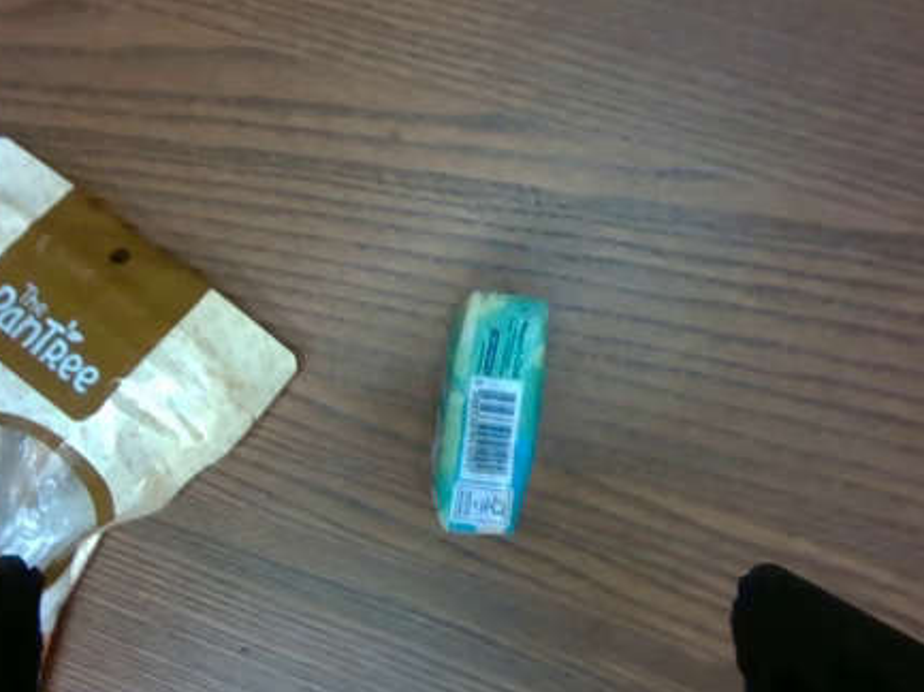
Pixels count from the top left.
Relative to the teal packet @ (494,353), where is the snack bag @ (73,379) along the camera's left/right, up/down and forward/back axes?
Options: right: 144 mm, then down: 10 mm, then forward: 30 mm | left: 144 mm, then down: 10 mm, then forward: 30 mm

left: 144 mm, then down: 10 mm, then forward: 30 mm

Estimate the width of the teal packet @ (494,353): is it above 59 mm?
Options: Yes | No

No

